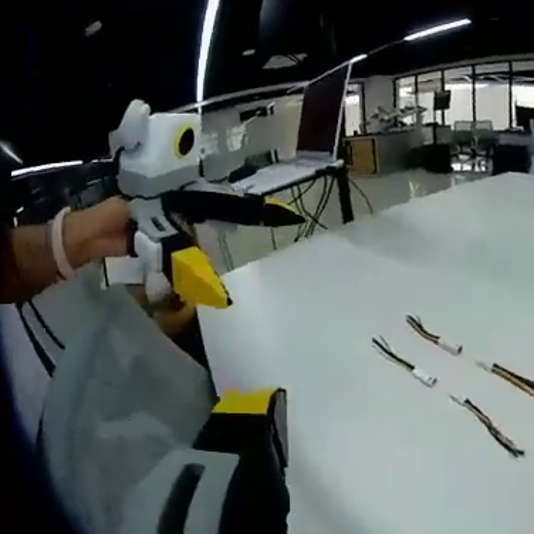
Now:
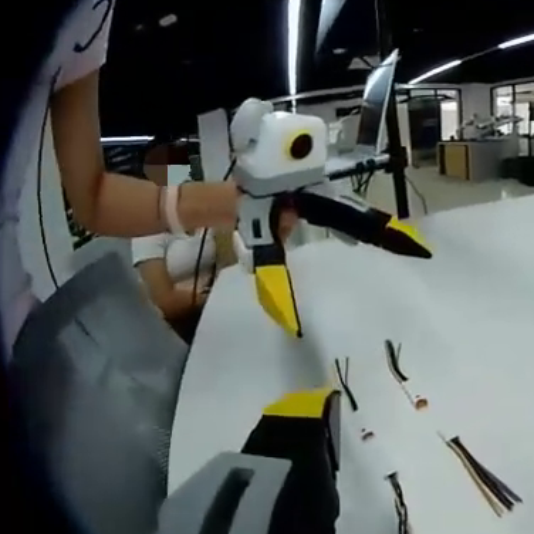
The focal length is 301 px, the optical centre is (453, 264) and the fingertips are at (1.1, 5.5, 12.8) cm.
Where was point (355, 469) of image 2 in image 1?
[436, 406]
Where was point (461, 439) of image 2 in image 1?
[497, 364]
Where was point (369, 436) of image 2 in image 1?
[435, 381]
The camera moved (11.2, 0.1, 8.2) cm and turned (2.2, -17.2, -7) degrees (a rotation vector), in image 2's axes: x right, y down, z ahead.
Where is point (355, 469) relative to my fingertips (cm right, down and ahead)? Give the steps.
Match in image 1: (436, 406)
Lens distortion: too large to triangulate
Estimated depth ≈ 16.5 cm
Right of the camera ≈ -6.8 cm
Down from the camera ≈ 14.2 cm
From the fingertips = (right, down, depth) − fingertips = (-6.8, 14.2, 16.5) − (1.1, 5.5, 12.8) = (-7.9, 8.7, 3.7) cm
Would closing now pinch that exact spot? no
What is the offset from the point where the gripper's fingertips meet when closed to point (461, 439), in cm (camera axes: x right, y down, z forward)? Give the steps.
Match in image 1: (497, 364)
Lens distortion: large, but it mostly cancels out here
With the camera's turn undone = (497, 364) rotated by (-2.2, 17.2, 7) degrees = (583, 398)
Shift in x = 583 − 461 = 122 px
Pixels from centre = 583 − 453 = 130 px
Depth = (focal length × move right − pixels from centre × move ahead) ÷ shift = (301 × 11.2 − 130 × 8.2) ÷ 122 = (3371.2 − 1066) ÷ 122 = 2305.2 ÷ 122 = 18.9 cm
Right of the camera ≈ 0.5 cm
Down from the camera ≈ 12.5 cm
From the fingertips = (right, down, depth) − fingertips = (0.5, 12.5, 18.9) − (1.1, 5.5, 12.8) = (-0.6, 7.0, 6.1) cm
Would closing now pinch that exact spot? no
